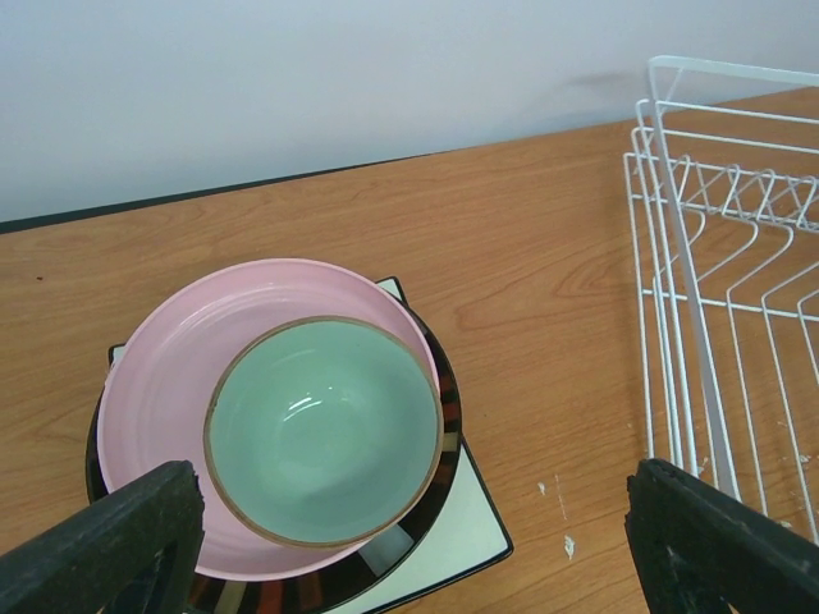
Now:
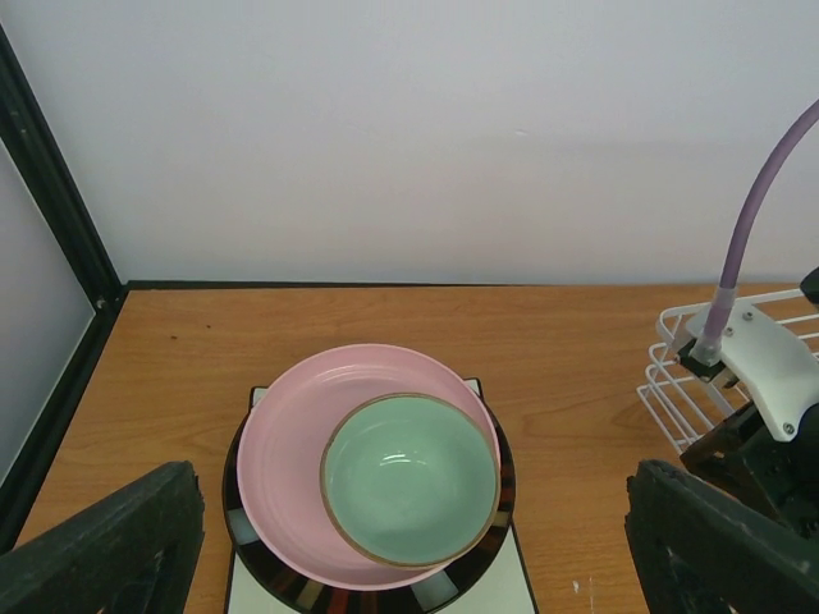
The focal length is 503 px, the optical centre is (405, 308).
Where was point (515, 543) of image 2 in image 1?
[468, 459]
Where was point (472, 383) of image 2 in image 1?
[388, 284]
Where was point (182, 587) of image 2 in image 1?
on the gripper
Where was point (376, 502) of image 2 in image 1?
[293, 462]
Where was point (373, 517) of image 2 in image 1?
[291, 482]
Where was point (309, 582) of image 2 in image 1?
[227, 584]
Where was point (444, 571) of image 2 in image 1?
[393, 521]
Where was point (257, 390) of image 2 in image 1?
[116, 350]
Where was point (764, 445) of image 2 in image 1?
moved
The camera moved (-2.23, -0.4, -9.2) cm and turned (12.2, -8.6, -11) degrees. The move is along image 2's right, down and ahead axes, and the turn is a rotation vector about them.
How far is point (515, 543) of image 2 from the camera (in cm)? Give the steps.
Same point in image 1: (468, 459)
Lens distortion: small
Corrected for the turn = (468, 459) rotated by (-12.2, 8.6, 11) degrees = (511, 610)
Disparity in y = 610 - 543 = 67 px
Pixels from centre = 610 - 308 = 302 px
Depth = (focal length * move down - pixels from centre * move ahead) / disparity = (503 * (-0.4) - 302 * (-9.2)) / 67 = (-201.2 - (-2778.4)) / 67 = 2577.2 / 67 = 38.5 cm
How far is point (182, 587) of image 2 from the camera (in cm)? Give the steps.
Same point in image 1: it moves with the camera, so can't triangulate
Depth by eye ~ 8.7 cm
